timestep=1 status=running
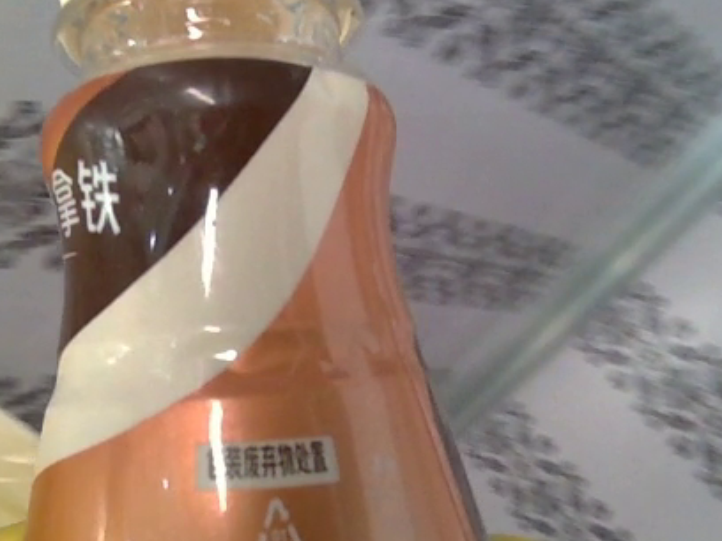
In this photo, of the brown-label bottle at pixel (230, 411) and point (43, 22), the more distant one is point (43, 22).
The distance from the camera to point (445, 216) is 39.2 centimetres.
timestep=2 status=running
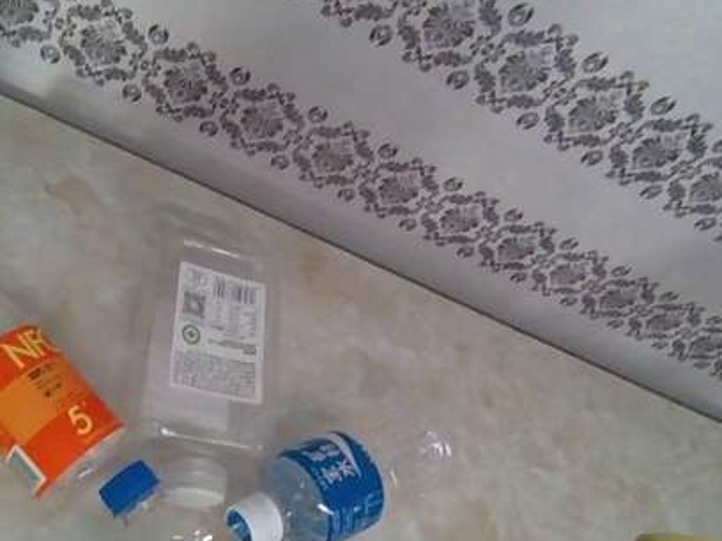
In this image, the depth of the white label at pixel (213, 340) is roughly 41.7 centimetres.
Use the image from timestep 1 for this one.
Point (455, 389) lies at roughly 58.0 centimetres from the camera.
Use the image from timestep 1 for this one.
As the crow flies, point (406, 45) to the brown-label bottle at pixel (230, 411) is 24.4 centimetres.
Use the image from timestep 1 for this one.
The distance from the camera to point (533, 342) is 55.8 centimetres.
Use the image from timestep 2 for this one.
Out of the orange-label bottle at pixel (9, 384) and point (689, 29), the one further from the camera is point (689, 29).
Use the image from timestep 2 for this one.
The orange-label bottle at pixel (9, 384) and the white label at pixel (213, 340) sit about 12.4 centimetres from each other.
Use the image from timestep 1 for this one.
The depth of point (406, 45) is 28.2 centimetres.
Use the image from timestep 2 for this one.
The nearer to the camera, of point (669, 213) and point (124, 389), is point (124, 389).
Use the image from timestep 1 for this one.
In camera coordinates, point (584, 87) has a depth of 37.4 centimetres.
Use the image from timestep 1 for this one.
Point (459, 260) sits 43.8 centimetres from the camera.
